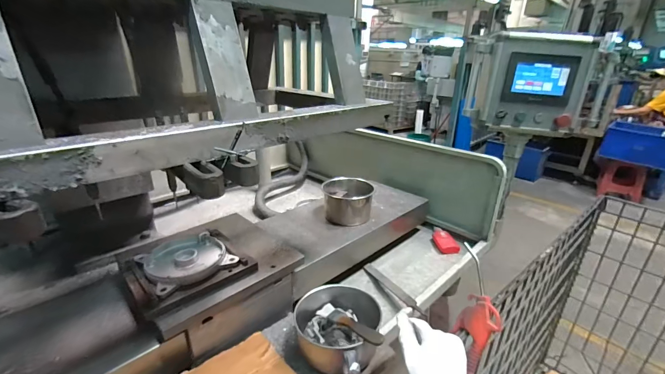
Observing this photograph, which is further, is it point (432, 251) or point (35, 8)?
point (432, 251)

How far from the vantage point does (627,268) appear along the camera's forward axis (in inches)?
41.15

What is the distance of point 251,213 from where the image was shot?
125.9 centimetres

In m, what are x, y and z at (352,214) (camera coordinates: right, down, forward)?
(0.056, 0.077, 0.896)

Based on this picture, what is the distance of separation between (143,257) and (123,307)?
94 mm

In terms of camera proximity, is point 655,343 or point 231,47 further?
point 655,343

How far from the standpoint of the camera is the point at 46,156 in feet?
0.972

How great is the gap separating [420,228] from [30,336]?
0.996 meters

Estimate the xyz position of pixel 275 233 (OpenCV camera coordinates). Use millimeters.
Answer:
(-151, 124, 840)

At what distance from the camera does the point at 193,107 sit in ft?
1.671

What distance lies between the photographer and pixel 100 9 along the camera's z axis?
1.877 ft

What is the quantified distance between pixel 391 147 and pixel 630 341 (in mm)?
1059

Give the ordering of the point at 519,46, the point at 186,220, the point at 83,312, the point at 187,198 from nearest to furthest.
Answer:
the point at 83,312 < the point at 519,46 < the point at 186,220 < the point at 187,198

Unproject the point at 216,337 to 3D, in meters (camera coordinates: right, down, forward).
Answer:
(-0.207, 0.270, 0.569)

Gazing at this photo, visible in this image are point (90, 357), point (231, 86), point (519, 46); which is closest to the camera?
point (231, 86)

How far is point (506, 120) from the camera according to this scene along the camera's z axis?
1036 mm

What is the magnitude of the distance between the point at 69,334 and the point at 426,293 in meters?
0.692

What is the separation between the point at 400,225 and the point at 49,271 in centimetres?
104.0

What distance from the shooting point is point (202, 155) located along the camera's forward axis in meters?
0.395

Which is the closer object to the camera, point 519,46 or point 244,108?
point 244,108

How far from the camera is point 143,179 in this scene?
34.55 inches

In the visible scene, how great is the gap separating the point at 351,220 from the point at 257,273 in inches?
13.87

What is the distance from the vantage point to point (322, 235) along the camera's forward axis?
0.847 meters
